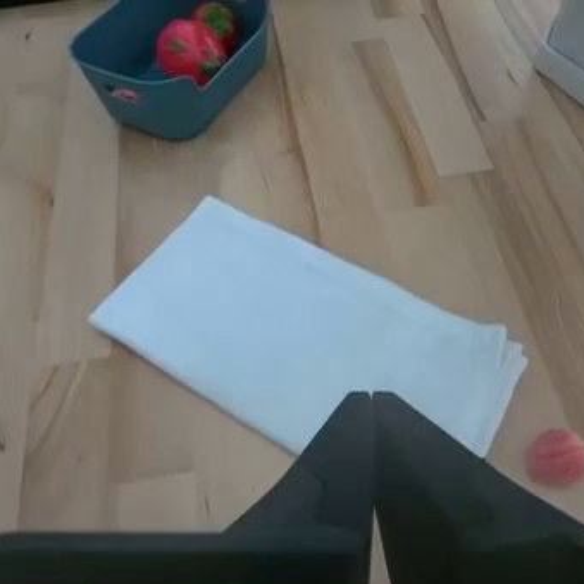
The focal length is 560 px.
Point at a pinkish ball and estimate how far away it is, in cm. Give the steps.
Pixel: (560, 457)
Endpoints: (559, 429), (559, 486)
Span in the image = 486 - 429 = 57 px
True span: about 2.8 cm
Depth = focal length * true span / span in the image = 560 * 2.8 / 57 = 27.5 cm
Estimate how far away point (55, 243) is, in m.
0.381
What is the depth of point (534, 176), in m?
0.401
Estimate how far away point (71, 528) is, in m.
0.281
